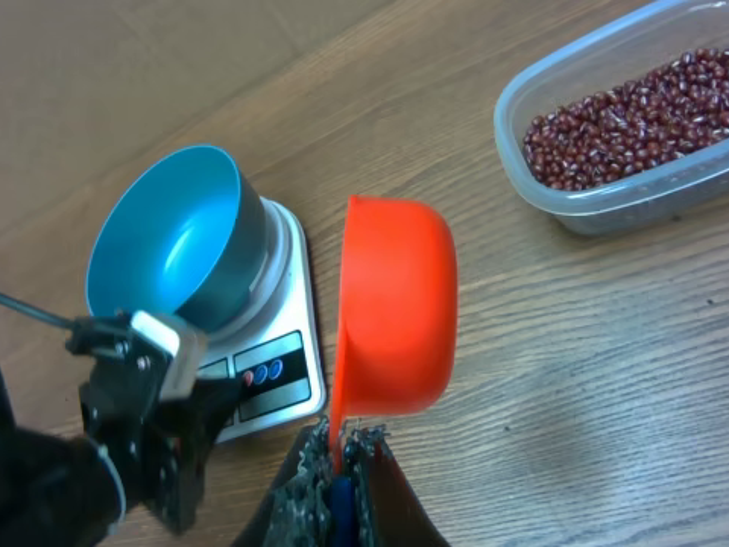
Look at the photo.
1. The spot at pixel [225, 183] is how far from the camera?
roughly 43.2 cm
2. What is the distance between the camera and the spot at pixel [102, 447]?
roughly 28.3 cm
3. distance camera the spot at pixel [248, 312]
roughly 39.5 cm
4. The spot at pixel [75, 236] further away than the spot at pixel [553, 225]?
yes
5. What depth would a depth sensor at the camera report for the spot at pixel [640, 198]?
roughly 25.9 cm
